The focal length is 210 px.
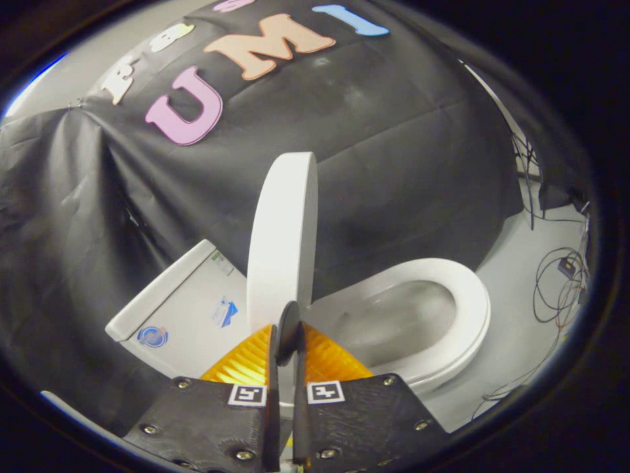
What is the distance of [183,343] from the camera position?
0.211 metres

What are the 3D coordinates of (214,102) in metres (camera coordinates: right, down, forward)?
(-0.267, -0.447, 0.450)

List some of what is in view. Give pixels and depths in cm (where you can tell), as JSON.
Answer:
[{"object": "seat ring", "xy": [468, 309]}, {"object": "tank", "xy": [184, 313], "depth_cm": 24.1}, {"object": "bowl", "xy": [399, 322]}, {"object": "pale floor", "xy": [517, 341]}]

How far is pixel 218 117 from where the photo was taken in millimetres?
472

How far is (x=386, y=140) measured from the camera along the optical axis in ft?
1.569

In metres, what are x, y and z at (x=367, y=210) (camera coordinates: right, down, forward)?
(0.142, -0.080, 0.563)

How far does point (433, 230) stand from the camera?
57.1cm

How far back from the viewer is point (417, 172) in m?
0.505

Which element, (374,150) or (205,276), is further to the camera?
(374,150)

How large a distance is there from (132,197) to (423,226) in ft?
3.028

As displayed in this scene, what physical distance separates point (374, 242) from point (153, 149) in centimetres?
78.2

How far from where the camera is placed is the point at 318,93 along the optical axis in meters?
0.436

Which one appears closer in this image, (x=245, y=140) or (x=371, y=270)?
(x=245, y=140)

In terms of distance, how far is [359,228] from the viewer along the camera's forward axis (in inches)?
23.17

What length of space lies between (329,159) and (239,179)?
0.249m

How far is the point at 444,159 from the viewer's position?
48.4cm

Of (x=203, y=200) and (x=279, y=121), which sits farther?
(x=203, y=200)

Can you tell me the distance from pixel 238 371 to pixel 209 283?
10.82 inches
